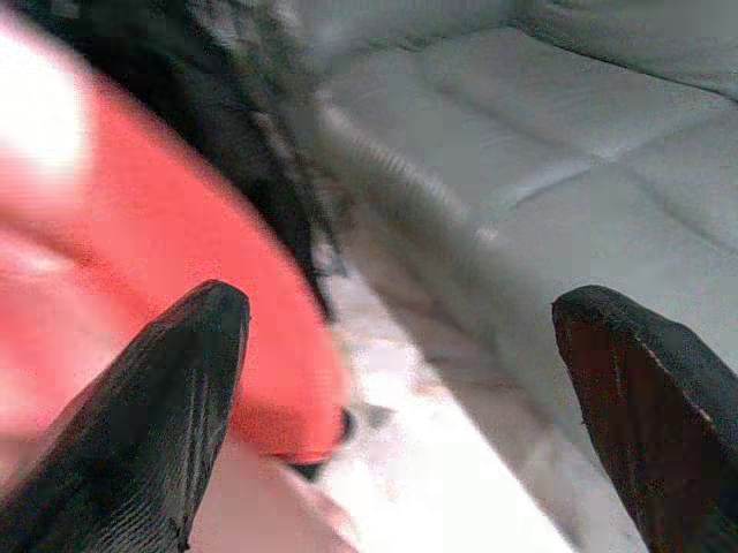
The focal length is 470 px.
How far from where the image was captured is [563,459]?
2.448ft

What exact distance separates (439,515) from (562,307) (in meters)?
0.737

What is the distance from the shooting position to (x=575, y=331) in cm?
9.0

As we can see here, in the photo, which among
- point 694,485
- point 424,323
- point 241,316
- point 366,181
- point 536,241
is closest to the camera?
point 694,485

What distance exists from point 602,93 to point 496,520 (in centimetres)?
70.9

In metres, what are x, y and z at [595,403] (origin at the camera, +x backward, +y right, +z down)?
(-0.085, 0.041, 0.024)

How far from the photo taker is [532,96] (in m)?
0.778

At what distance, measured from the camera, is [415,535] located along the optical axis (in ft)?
2.345

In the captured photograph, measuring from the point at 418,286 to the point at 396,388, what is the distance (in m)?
0.249

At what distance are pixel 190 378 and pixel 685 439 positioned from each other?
0.071 meters

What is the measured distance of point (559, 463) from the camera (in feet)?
2.438

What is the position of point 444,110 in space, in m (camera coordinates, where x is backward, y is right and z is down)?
(-0.774, 0.123, -0.271)

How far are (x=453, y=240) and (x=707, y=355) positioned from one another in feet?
1.747

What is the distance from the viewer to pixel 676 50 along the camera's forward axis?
2.515 feet

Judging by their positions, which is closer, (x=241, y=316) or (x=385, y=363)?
(x=241, y=316)

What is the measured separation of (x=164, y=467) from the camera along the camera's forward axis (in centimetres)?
6.4

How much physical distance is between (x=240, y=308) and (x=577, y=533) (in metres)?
0.769

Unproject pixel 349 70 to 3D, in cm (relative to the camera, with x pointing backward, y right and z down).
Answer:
(-84.2, -3.8, -36.6)

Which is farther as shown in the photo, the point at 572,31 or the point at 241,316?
the point at 572,31

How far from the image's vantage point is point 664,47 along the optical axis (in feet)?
2.528

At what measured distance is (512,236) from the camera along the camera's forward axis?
1.799 ft

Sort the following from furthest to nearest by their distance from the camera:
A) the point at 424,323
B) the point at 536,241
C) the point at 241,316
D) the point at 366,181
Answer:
the point at 424,323 > the point at 366,181 > the point at 536,241 > the point at 241,316

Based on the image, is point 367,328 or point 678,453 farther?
point 367,328
